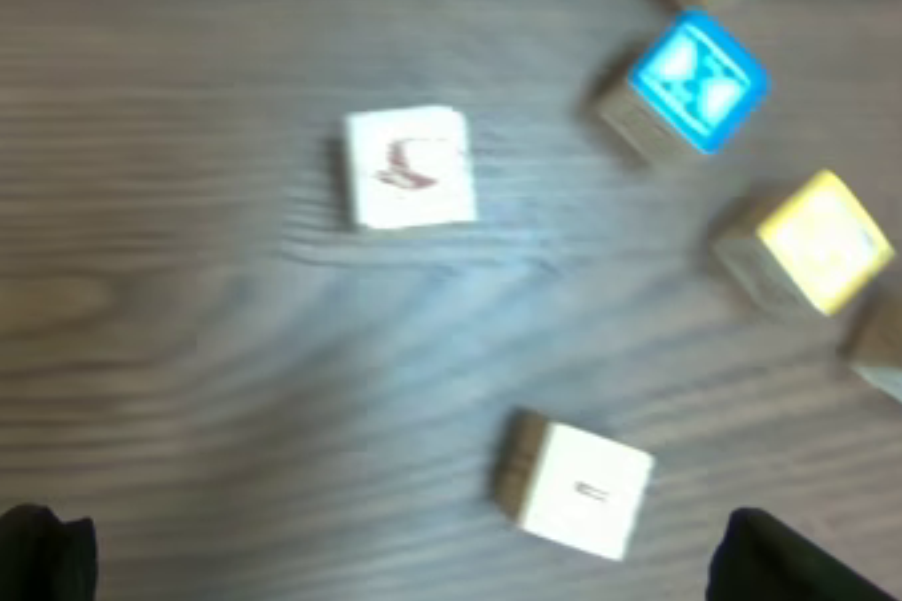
Q: Is the butterfly cube at pixel (695, 89) less than 6 inches away from the gripper tips or not?
(1) Yes
(2) No
A: 2
Q: Report the distance the yellow block at pixel (831, 248) lies ahead of the fingertips along the gripper's heading.
(1) 6 inches
(2) 2 inches
(3) 3 inches
(4) 10 inches
A: 1
Q: Is the yellow block at pixel (831, 248) leftward or rightward of the gripper?
(1) left
(2) right
A: 2
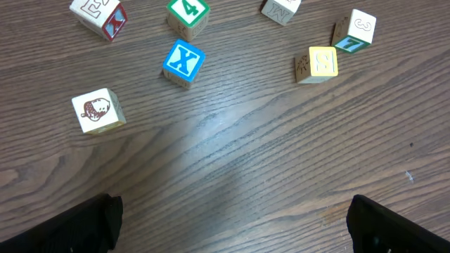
Q: Is the yellow cube at pixel (316, 62) less than 3.2 inches away from the gripper tips or not?
(1) Yes
(2) No
A: 2
Q: Report the distance the butterfly cube at pixel (355, 27) lies ahead of the fingertips along the gripper's heading.
(1) 5 inches
(2) 12 inches
(3) 8 inches
A: 3
Q: Is the butterfly cube at pixel (355, 27) leftward or rightward of the gripper?
(1) left
(2) right
A: 2
